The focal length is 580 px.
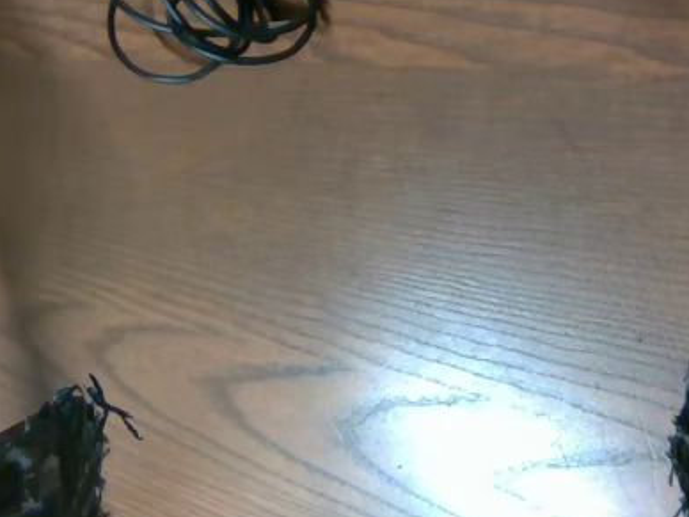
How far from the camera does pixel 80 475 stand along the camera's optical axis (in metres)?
0.094

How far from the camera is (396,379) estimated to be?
0.343m

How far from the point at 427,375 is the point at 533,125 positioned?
152mm

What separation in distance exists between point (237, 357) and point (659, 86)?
0.970 feet

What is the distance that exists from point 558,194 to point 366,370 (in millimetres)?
152

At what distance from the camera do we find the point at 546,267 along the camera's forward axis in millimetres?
297

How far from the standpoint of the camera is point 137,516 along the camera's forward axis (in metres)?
0.452

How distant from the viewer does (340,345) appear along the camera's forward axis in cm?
35.6

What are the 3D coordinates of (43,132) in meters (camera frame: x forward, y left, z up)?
(0.444, 0.228, 0.096)

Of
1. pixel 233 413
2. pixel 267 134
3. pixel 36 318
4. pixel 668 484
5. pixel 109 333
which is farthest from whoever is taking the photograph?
pixel 36 318

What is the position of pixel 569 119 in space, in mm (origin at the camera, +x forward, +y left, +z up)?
(282, -113, 70)

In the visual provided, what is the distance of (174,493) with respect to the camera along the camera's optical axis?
1.419 feet

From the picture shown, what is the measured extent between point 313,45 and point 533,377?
22.7cm

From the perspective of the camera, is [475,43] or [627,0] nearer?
[627,0]

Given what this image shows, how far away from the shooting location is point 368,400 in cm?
35.3

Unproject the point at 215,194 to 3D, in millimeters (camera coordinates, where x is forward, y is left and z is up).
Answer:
(382, 84, 42)

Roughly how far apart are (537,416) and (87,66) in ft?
1.246

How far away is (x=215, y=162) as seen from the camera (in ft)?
1.242

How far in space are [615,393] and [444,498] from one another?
0.118 meters

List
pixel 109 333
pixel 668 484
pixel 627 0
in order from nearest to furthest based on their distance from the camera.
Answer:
pixel 627 0 → pixel 668 484 → pixel 109 333

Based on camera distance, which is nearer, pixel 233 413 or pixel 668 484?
pixel 668 484

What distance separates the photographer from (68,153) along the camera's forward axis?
0.436 meters

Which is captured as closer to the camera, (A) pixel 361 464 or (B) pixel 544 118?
(B) pixel 544 118
